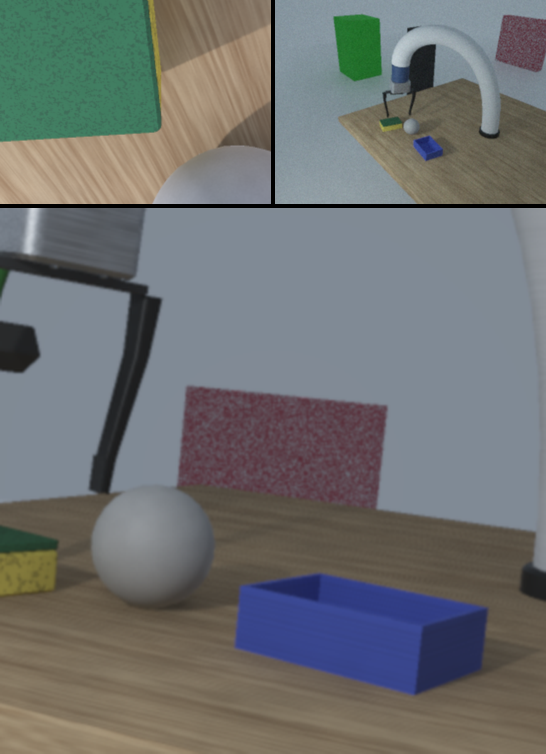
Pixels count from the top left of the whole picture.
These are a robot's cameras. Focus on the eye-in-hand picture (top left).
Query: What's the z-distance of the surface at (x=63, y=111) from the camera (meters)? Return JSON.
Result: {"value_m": 0.129}
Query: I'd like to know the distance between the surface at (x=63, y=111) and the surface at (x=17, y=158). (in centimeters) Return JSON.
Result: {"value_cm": 6.9}
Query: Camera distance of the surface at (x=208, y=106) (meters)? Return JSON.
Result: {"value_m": 0.166}
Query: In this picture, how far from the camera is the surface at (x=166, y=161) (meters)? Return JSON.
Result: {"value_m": 0.185}
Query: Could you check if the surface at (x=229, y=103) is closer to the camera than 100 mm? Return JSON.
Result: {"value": false}
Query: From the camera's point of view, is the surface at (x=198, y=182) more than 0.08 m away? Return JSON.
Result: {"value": true}
